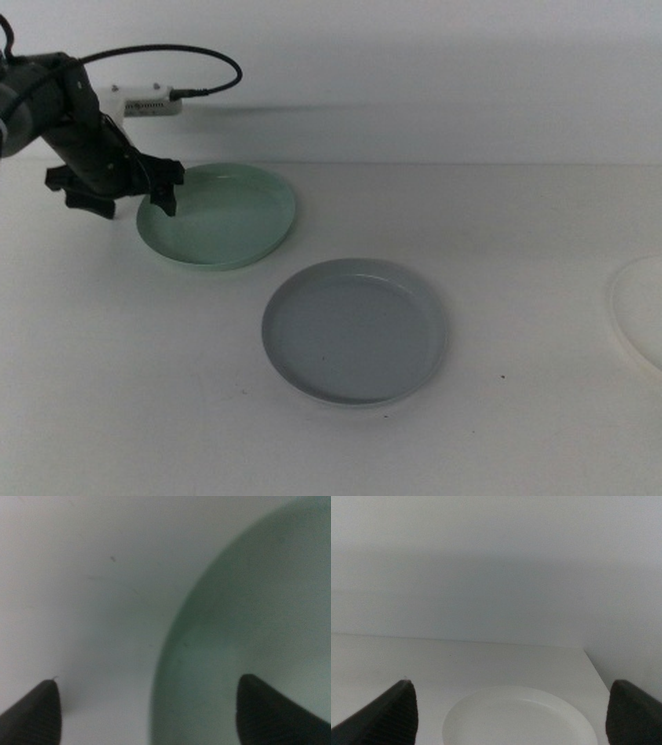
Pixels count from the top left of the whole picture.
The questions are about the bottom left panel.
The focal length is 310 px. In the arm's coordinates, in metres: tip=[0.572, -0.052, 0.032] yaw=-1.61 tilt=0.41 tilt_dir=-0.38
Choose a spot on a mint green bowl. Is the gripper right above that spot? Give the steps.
Mint green bowl: at (263, 627)
Going straight down, the gripper lands at: (139, 688)
Error right in the picture ≈ 0.061 m
Error up in the picture ≈ 0.026 m
Picture right, in the arm's axes = (cos(yaw), sin(yaw)) = (cos(-1.61), sin(-1.61)) = (-0.039, -0.999)
Picture up, in the arm's axes = (-sin(yaw), cos(yaw)) = (0.999, -0.039)
Move = error right × picture right + error up × picture up = 0.061 × (-0.039, -0.999) + 0.026 × (0.999, -0.039) = (0.024, -0.062) m
New position = tip + move = (0.572, -0.052) + (0.024, -0.062) = (0.596, -0.114) m
Length of the move = √(0.024² + (-0.062)²) = 0.066 m
Lined up (within 0.02 m)? 0.066 ≥ 0.02, so no
